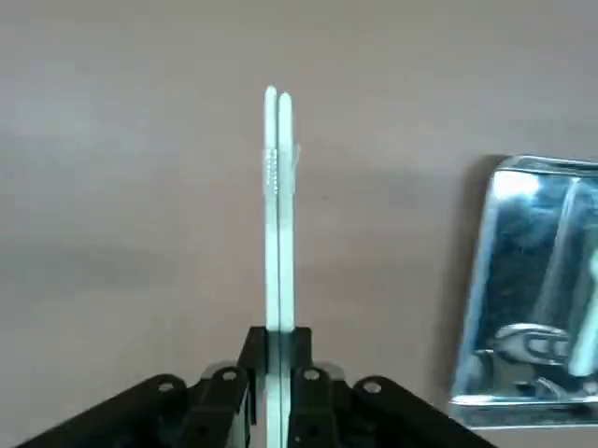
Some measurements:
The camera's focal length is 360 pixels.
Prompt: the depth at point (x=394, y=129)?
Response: About 12.0 in

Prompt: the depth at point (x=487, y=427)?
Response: About 14.2 in

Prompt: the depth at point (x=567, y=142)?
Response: About 12.9 in

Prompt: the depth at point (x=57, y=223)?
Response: About 11.2 in

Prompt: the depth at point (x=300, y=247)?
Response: About 12.4 in

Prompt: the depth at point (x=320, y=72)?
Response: About 11.4 in

